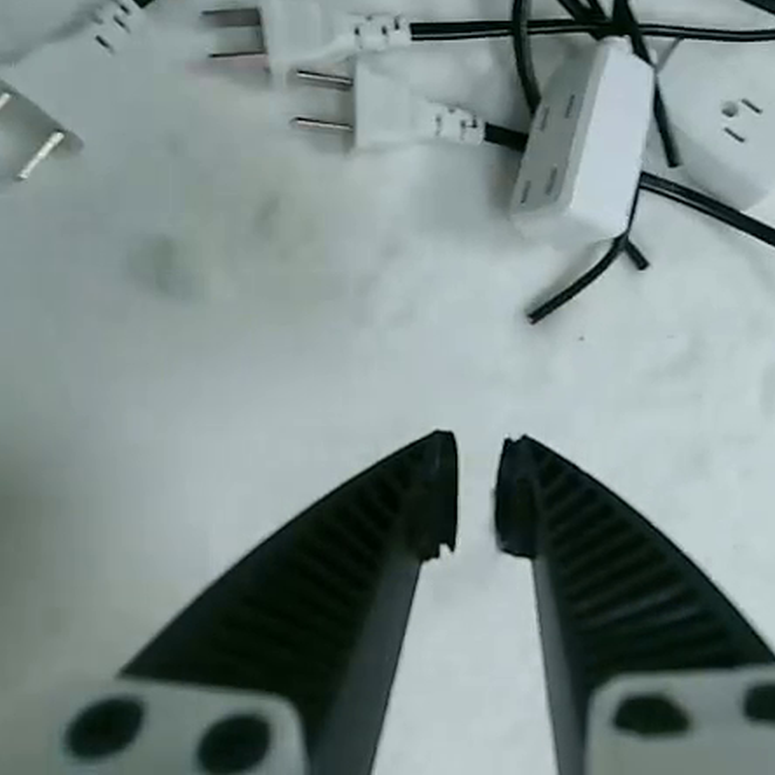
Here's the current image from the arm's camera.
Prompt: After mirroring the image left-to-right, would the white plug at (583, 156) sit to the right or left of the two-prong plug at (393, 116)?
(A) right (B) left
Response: (B) left

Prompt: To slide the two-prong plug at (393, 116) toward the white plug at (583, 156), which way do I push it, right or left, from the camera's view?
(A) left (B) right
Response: (B) right

